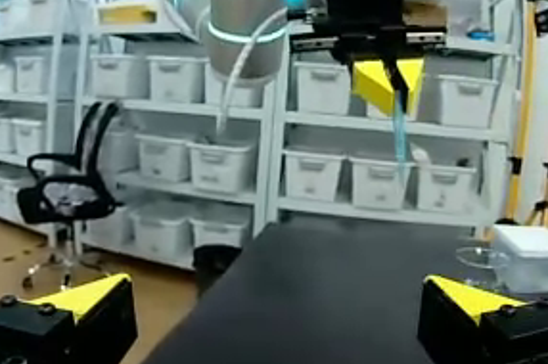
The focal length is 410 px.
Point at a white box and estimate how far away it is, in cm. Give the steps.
Location: (313, 171)
Opposite edges: (286, 173), (340, 177)
Size in pixels = sqrt((340 - 286)^2 + (177 - 173)^2) = 54 px
Physical size: about 25.4 cm
Distance = focal length * physical size / size in pixels = 410 * 25.4 / 54 = 192.9 cm
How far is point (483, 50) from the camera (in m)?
1.710
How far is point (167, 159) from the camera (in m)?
2.027
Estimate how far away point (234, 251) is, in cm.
193.0
